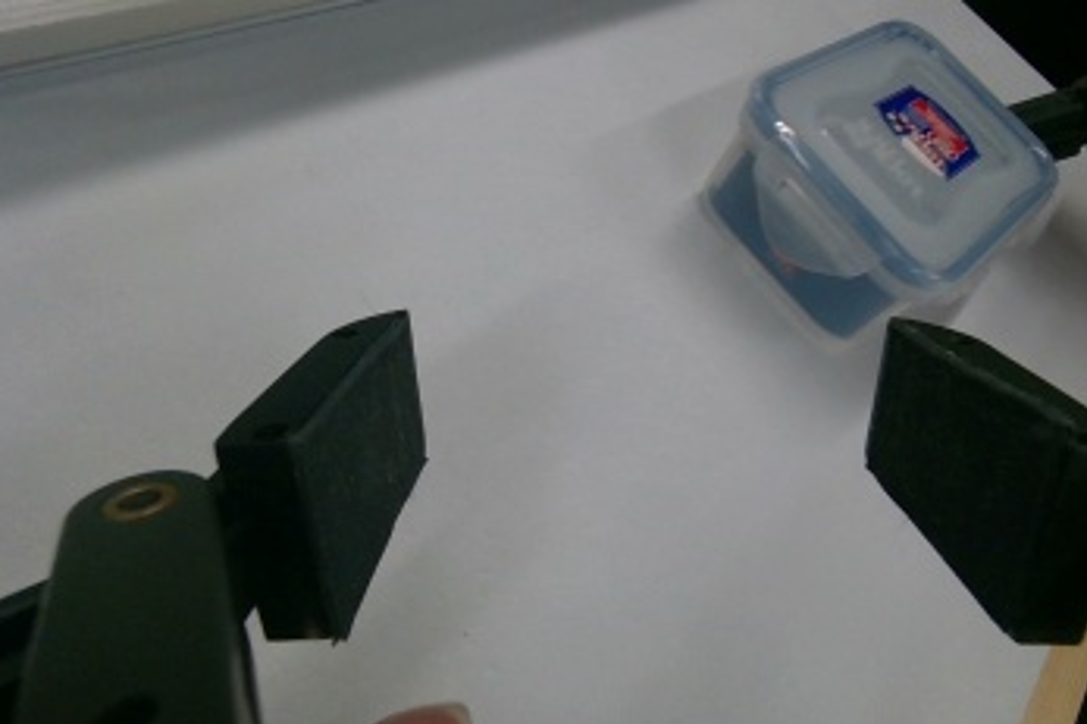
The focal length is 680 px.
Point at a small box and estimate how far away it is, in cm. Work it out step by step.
Pixel: (884, 180)
Edge pixels: (775, 70), (972, 281)
Span in pixels = √((972 − 775)² + (281 − 70)²) = 289 px
Physical span ≈ 9.2 cm
Distance from the camera = focal length × physical span ÷ span in pixels = 680 × 9.2 ÷ 289 = 21.6 cm
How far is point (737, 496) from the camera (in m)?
0.202
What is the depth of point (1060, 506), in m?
0.074
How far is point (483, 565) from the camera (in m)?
0.165
